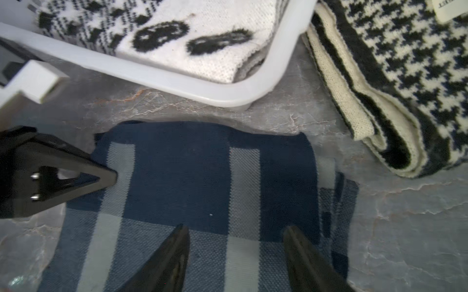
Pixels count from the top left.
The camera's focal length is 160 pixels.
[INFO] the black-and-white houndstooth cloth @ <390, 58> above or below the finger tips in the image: above
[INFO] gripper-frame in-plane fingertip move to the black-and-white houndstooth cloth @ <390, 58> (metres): right by 0.148 and up by 0.087
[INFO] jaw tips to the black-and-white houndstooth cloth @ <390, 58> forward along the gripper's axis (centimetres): 11.1
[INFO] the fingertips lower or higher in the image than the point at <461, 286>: higher
